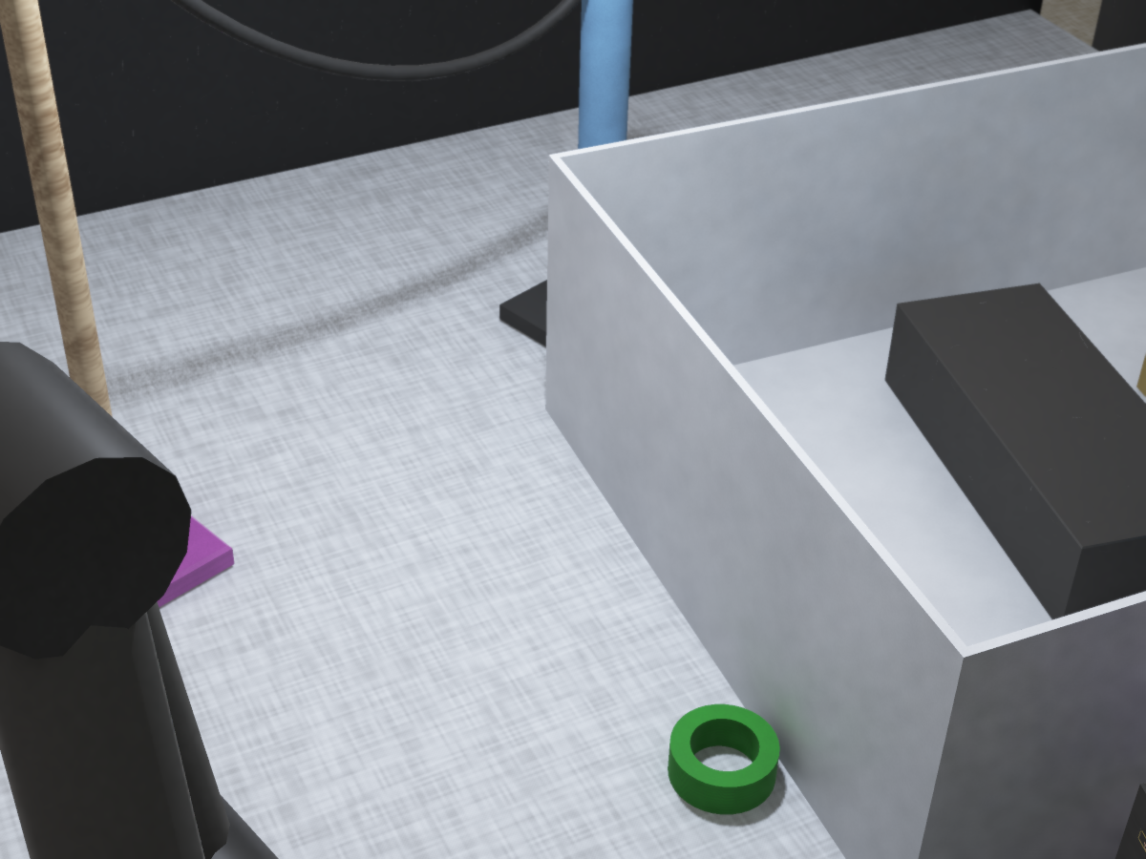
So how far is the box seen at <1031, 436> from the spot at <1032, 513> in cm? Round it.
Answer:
5
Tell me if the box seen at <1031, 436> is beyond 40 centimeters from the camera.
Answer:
Yep
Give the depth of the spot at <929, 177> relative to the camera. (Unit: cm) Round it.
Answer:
103
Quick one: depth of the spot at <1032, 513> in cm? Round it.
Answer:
89
